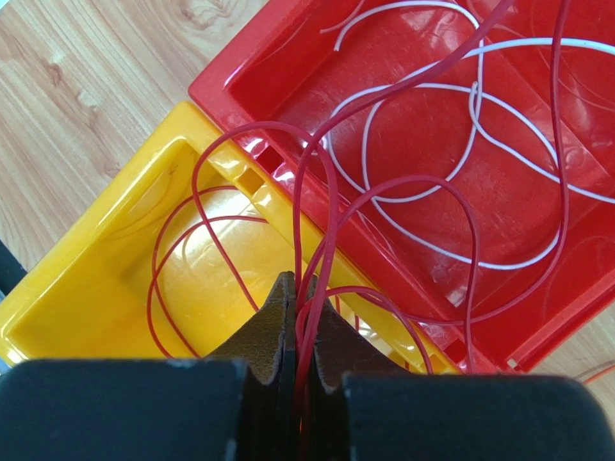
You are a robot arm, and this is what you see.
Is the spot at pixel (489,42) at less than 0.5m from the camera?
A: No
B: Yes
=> B
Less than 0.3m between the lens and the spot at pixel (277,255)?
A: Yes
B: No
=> A
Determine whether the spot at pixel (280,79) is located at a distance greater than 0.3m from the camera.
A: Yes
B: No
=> B
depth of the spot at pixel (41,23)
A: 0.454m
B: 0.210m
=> B
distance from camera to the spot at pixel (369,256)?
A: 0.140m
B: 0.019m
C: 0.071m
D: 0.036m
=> A
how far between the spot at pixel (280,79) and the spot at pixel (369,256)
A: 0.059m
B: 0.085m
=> B
